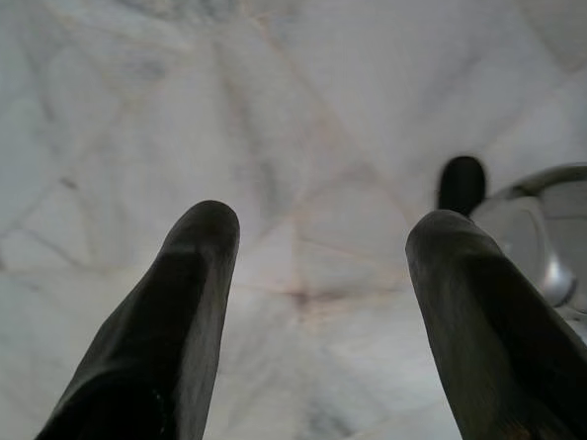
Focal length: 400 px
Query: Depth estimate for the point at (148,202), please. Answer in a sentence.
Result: The z-distance from the camera to the point at (148,202) is 675 millimeters.
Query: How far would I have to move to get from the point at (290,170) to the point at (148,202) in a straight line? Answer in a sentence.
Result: Taking depth into account, the point at (290,170) and the point at (148,202) are 248 millimeters apart.
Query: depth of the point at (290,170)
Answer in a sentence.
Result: The camera's distance to the point at (290,170) comes out to 630 millimeters.
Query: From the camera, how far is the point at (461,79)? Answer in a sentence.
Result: The photo places the point at (461,79) at a depth of 577 millimeters.
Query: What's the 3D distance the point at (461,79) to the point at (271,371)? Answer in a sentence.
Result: Measured in 3D, the distance from the point at (461,79) to the point at (271,371) is 556 millimeters.
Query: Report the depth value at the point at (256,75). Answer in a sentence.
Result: Measured from the camera, the point at (256,75) is 614 millimeters away.
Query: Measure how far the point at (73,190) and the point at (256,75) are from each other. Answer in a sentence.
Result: A string stretched from the point at (73,190) to the point at (256,75) would measure 390 millimeters.
